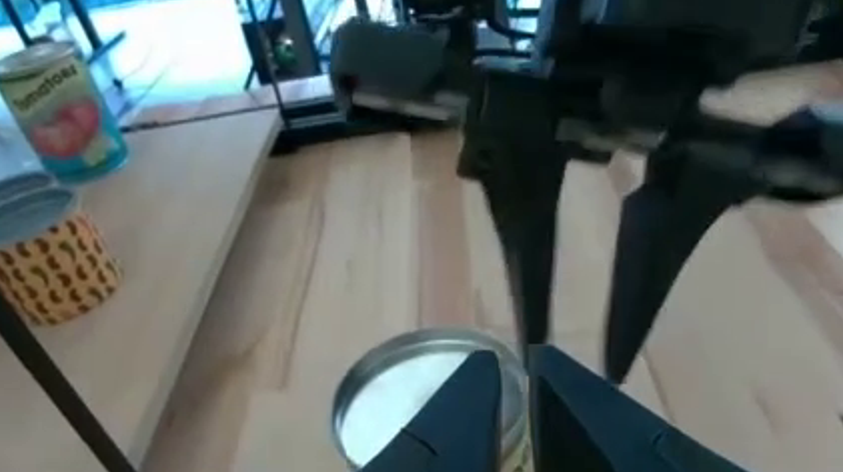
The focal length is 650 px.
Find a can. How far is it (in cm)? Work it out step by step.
Pixel: (45, 83)
Opposite edges: (26, 49), (98, 174)
Span in pixels = √((98 - 26)² + (174 - 49)²) = 144 px
Physical span ≈ 10.8 cm
Distance = focal length × physical span / span in pixels = 650 × 10.8 / 144 = 48.8 cm
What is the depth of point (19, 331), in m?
0.231
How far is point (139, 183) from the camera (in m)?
0.516
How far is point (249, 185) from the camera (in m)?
0.495
